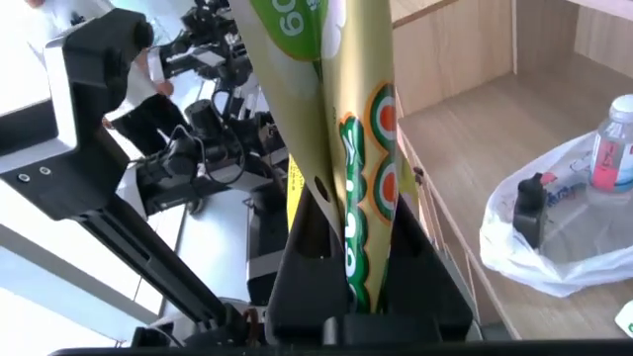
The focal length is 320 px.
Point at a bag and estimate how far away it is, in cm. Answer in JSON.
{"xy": [591, 228], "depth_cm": 51.6}
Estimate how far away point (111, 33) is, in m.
0.226
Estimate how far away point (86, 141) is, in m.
0.262
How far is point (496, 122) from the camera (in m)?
0.775
